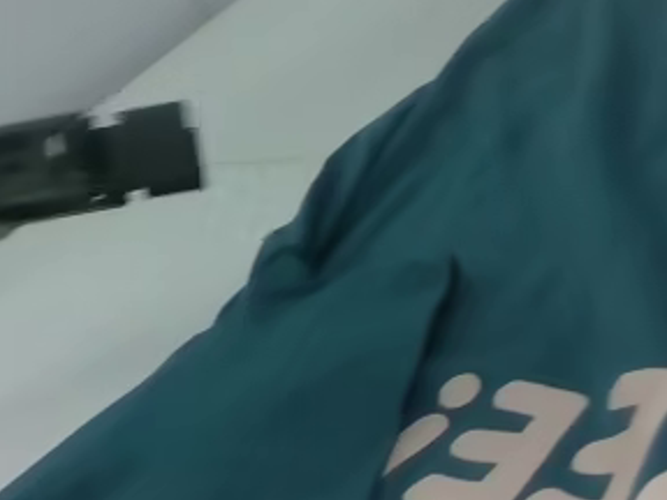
### distance from camera to the spot at pixel (475, 61)?
The image puts the spot at pixel (475, 61) at a depth of 65 cm.

### Identify the one closer to the camera: the spot at pixel (621, 461) or the spot at pixel (526, 234).
In the depth comparison of the spot at pixel (621, 461) and the spot at pixel (526, 234), the closer one is the spot at pixel (621, 461).

### Is the spot at pixel (290, 211) less than 82 cm from the camera? Yes or no?
Yes

### Estimate the camera's range to the spot at pixel (35, 288).
From the viewpoint of this photo, the spot at pixel (35, 288) is 69 cm away.

### Say the depth of the spot at pixel (242, 225).
The distance between the lens and the spot at pixel (242, 225) is 64 cm.

### Camera-to-spot at pixel (385, 195) range?
The distance from the camera to the spot at pixel (385, 195) is 58 cm.

### Say how far the spot at pixel (35, 288) is from the spot at pixel (526, 234).
The spot at pixel (526, 234) lies at a distance from the spot at pixel (35, 288) of about 29 cm.

